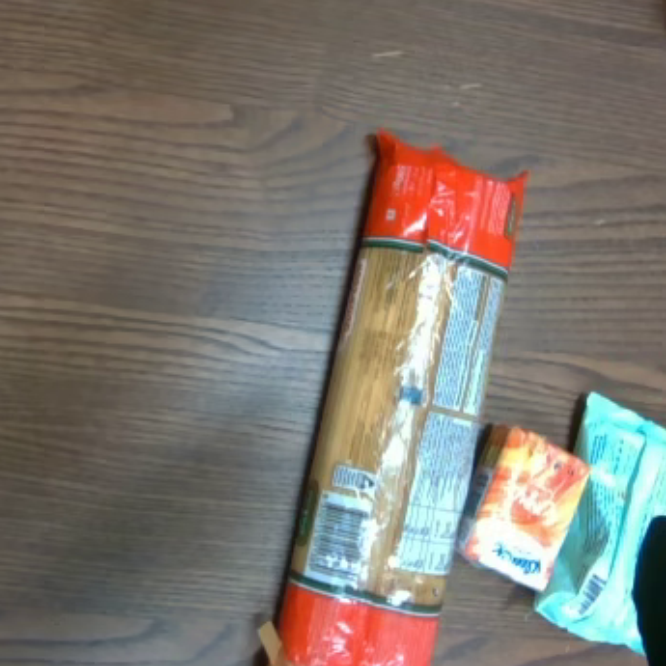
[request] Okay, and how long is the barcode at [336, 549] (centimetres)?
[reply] 3.7
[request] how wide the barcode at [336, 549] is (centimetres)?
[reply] 2.4
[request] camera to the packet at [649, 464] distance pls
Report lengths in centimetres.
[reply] 34.9
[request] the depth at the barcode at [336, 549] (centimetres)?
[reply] 31.6
